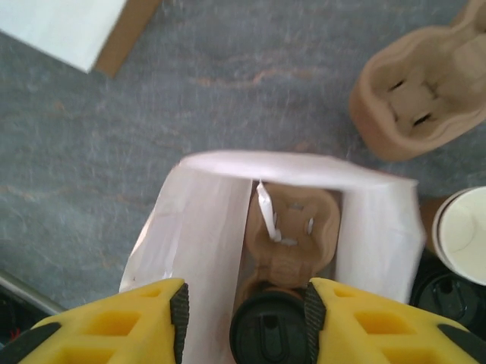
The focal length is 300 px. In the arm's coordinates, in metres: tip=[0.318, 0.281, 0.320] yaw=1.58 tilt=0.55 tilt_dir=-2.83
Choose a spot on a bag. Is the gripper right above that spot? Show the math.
Bag: at (201, 243)
Spot straight below the gripper: (288, 221)
Offset right in the picture ≈ -0.060 m
Offset up in the picture ≈ -0.005 m
Picture right, in the arm's axes = (cos(yaw), sin(yaw)) = (cos(1.58), sin(1.58)) = (-0.009, 1.000)
Picture up, in the arm's axes = (-sin(yaw), cos(yaw)) = (-1.000, -0.009)
Move = offset right · picture right + offset up · picture up = -0.060 · (-0.009, 1.000) + (-0.005) · (-1.000, -0.009) = (0.006, -0.060) m
New position = tip + move = (0.318, 0.281) + (0.006, -0.060) = (0.324, 0.221) m
Length of the move = √(0.006² + (-0.060)²) = 0.060 m
Lined up (within 0.02 m)? 0.060 ≥ 0.02, so no
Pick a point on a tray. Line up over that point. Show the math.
Tray: at (292, 228)
Spot straight below the gripper: (288, 221)
Offset right in the picture ≈ 0.006 m
Offset up in the picture ≈ -0.009 m
Picture right, in the arm's axes = (cos(yaw), sin(yaw)) = (cos(1.58), sin(1.58)) = (-0.009, 1.000)
Picture up, in the arm's axes = (-sin(yaw), cos(yaw)) = (-1.000, -0.009)
Move = offset right · picture right + offset up · picture up = 0.006 · (-0.009, 1.000) + (-0.009) · (-1.000, -0.009) = (0.009, 0.006) m
New position = tip + move = (0.318, 0.281) + (0.009, 0.006) = (0.327, 0.287) m
Length of the move = √(0.009² + 0.006²) = 0.011 m
Lined up before moving (within 0.02 m)? 0.011 < 0.02, so yes
